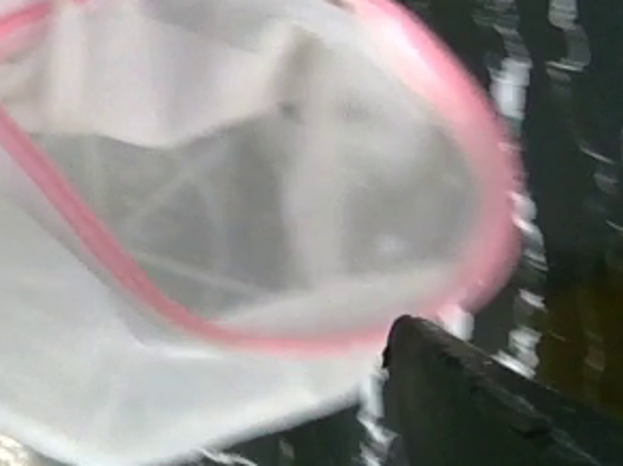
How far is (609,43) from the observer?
43.7 centimetres

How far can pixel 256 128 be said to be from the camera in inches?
10.45

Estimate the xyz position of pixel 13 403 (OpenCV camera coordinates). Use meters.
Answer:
(-0.094, 0.054, 0.252)

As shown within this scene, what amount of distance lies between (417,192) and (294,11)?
6.7cm

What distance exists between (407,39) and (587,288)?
0.217 meters

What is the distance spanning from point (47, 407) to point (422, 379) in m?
0.159

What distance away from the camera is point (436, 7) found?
0.383 meters

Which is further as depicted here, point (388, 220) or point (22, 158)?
point (388, 220)

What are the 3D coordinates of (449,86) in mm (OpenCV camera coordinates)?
(41, -45, 263)

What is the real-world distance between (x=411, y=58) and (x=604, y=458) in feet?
0.613

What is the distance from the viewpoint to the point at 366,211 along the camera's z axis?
26.4 cm

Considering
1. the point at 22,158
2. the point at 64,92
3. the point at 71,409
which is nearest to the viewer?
the point at 22,158

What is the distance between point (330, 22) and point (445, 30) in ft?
0.483

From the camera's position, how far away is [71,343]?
245mm

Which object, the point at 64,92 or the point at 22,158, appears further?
the point at 64,92

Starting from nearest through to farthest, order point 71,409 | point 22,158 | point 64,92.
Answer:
point 22,158 < point 64,92 < point 71,409

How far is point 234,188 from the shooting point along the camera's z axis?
264 mm

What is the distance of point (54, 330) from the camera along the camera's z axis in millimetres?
242

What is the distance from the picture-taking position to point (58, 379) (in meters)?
0.253

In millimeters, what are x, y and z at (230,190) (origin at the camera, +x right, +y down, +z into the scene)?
(-26, -14, 263)

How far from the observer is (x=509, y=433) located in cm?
10.3

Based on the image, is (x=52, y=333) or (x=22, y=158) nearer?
(x=22, y=158)

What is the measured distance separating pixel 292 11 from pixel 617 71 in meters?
0.248
